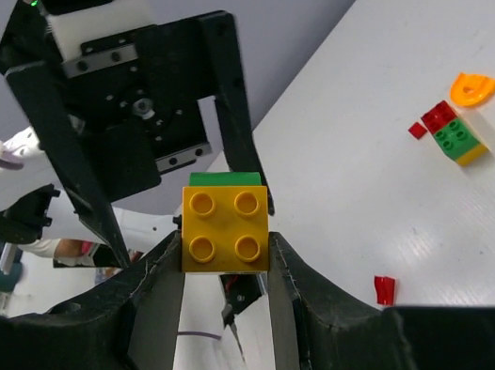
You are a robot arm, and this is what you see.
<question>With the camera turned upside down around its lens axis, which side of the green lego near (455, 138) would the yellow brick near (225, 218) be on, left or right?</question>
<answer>right</answer>
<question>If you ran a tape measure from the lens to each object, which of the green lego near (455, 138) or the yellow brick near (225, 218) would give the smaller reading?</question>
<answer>the yellow brick</answer>
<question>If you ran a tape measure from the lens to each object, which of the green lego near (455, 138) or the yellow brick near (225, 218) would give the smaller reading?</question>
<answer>the yellow brick</answer>
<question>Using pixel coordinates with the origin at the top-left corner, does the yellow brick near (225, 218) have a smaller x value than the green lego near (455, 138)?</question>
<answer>yes</answer>
